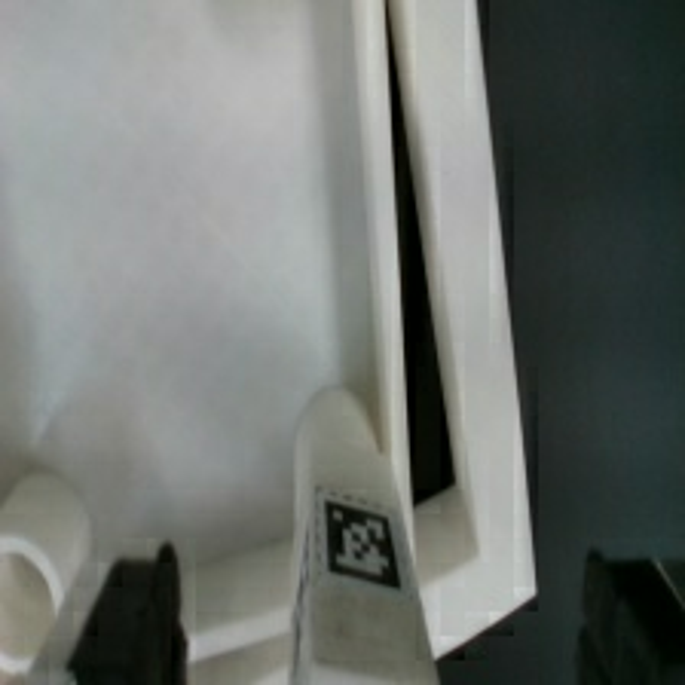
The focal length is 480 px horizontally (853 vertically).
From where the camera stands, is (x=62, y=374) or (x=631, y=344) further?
(x=631, y=344)

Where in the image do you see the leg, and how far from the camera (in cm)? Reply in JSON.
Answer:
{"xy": [362, 545], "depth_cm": 13.8}

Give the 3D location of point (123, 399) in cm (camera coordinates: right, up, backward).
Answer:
(-8.7, -1.4, -18.8)

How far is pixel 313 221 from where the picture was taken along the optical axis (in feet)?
0.593

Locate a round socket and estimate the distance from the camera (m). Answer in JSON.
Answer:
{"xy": [38, 551], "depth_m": 0.171}

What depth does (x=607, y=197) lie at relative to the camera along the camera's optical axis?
19.3 cm

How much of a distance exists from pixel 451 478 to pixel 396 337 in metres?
0.053

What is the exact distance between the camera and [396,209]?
0.601 feet

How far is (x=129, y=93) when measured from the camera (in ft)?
0.544

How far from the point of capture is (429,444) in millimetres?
205

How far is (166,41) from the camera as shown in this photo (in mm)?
164

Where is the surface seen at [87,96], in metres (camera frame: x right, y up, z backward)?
(-0.088, 0.046, -0.165)

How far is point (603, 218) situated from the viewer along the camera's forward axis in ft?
0.639

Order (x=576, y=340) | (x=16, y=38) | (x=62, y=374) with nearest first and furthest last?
(x=16, y=38), (x=62, y=374), (x=576, y=340)

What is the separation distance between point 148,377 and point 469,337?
0.121 m

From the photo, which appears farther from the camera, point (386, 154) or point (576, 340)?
point (576, 340)

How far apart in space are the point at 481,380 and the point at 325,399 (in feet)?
0.194

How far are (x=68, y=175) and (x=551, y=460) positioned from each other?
0.203m

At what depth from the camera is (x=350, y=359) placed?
19.3 centimetres
